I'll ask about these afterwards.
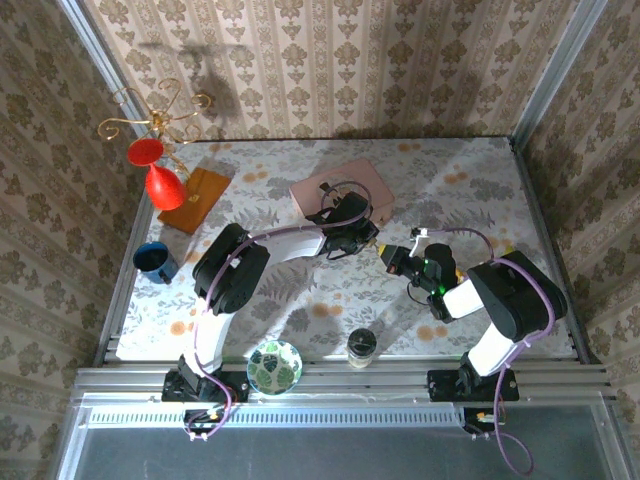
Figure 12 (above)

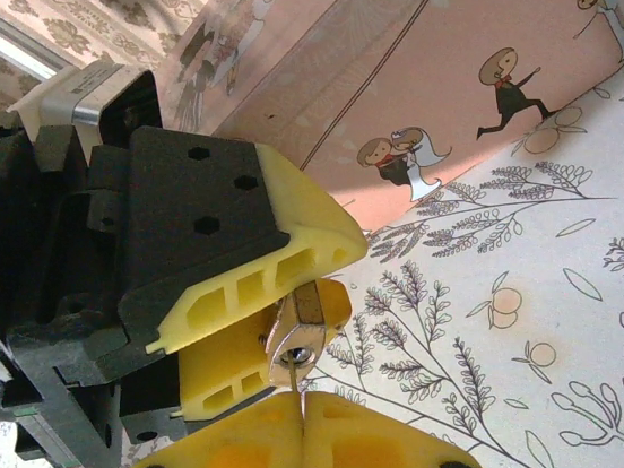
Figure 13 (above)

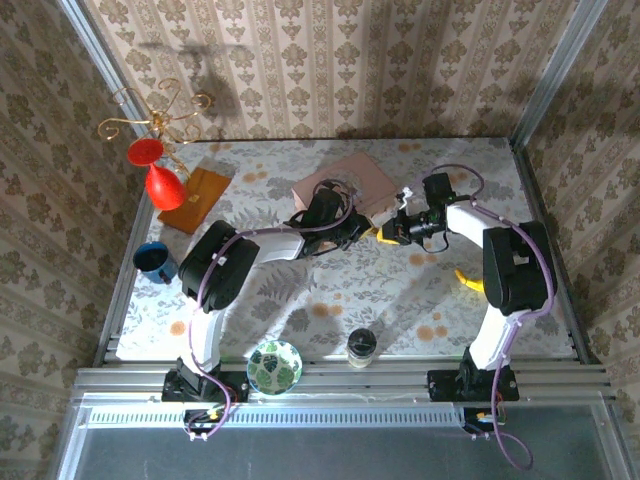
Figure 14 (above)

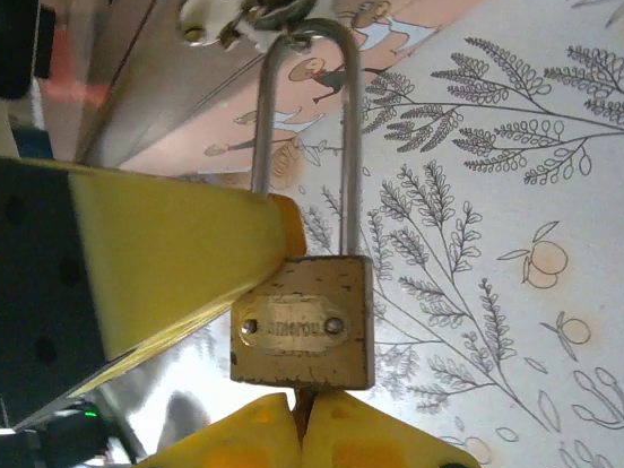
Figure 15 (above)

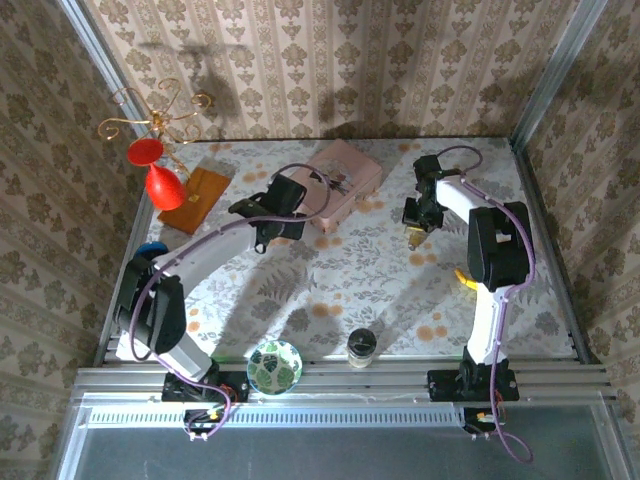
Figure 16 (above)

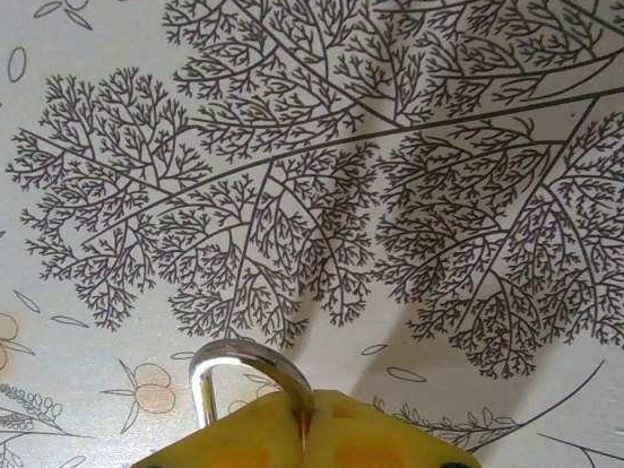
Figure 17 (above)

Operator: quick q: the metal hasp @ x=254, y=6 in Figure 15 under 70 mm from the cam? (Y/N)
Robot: N
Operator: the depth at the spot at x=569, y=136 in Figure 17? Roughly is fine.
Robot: 85 mm
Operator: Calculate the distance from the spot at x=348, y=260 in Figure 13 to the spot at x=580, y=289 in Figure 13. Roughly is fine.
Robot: 67 mm
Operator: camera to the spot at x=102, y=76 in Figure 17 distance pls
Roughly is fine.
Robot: 91 mm
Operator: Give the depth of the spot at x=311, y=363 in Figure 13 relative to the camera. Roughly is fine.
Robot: 117 mm
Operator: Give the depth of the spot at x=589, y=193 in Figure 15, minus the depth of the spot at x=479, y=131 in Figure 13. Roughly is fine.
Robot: -53 mm
